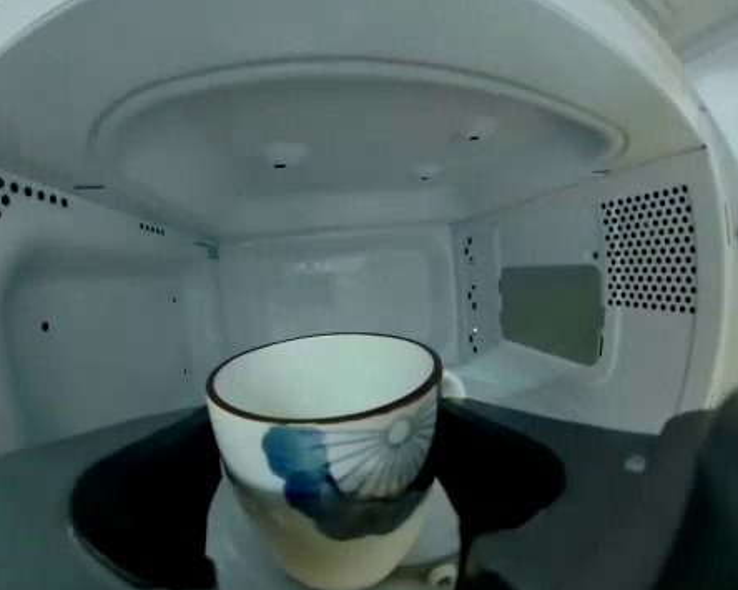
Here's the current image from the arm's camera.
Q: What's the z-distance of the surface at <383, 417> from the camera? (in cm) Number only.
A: 7.9
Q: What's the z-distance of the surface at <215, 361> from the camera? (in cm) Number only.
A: 20.9
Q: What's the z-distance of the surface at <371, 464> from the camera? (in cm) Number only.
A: 7.9
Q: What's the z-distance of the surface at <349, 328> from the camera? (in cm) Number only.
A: 28.6
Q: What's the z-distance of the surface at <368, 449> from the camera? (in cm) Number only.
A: 7.8
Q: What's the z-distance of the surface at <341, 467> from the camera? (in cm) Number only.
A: 7.5
